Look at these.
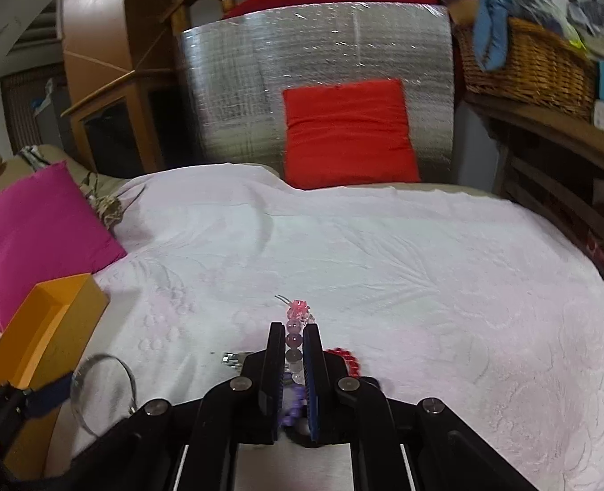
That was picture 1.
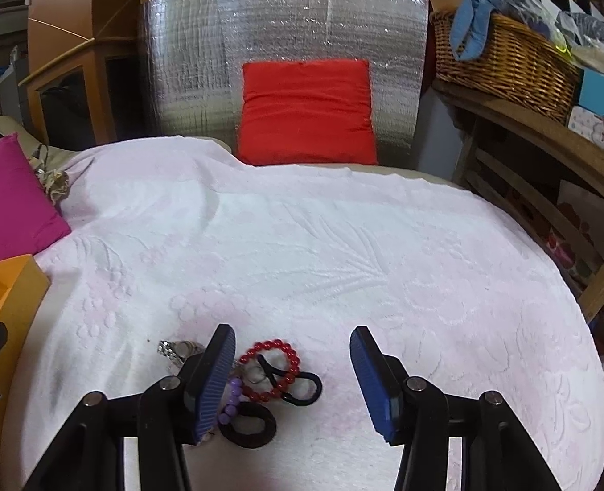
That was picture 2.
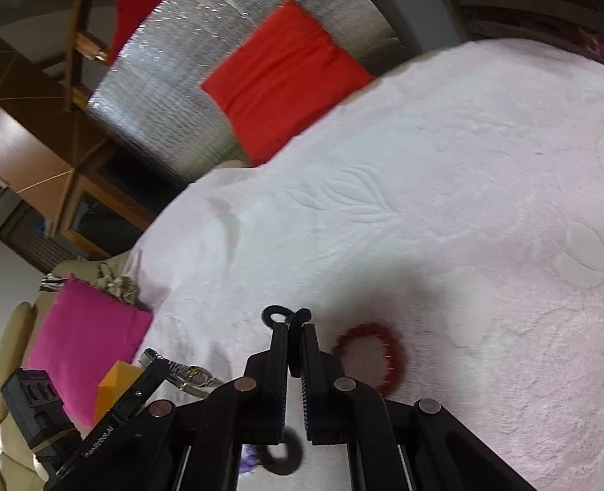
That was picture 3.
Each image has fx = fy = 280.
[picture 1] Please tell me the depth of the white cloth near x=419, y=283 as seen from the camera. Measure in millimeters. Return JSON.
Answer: {"estimate_mm": 332}
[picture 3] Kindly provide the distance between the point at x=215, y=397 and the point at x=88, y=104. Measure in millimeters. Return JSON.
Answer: {"estimate_mm": 1158}
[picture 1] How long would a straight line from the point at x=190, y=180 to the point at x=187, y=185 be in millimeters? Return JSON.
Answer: {"estimate_mm": 22}
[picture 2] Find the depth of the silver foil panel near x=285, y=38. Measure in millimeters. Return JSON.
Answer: {"estimate_mm": 706}
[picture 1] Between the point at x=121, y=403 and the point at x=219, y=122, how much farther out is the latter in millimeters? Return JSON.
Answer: {"estimate_mm": 739}
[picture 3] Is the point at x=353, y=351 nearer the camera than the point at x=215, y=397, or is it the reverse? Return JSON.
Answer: {"estimate": "point at x=215, y=397"}
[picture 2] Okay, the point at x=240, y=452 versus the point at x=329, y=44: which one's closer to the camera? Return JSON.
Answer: {"estimate": "point at x=240, y=452"}
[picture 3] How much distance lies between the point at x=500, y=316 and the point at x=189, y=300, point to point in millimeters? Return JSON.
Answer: {"estimate_mm": 468}
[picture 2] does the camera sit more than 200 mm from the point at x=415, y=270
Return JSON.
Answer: {"estimate": true}
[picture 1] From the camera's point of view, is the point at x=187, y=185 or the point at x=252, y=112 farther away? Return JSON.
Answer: {"estimate": "point at x=252, y=112"}
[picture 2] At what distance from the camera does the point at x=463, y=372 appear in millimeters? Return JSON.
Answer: {"estimate_mm": 223}
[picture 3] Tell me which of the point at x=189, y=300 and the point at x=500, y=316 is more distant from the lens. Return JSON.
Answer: {"estimate": "point at x=189, y=300"}
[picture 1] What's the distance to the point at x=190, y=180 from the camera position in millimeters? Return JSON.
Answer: {"estimate_mm": 641}
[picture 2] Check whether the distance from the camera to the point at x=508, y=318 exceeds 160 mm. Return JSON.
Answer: {"estimate": true}
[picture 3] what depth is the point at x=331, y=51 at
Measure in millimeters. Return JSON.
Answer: {"estimate_mm": 574}
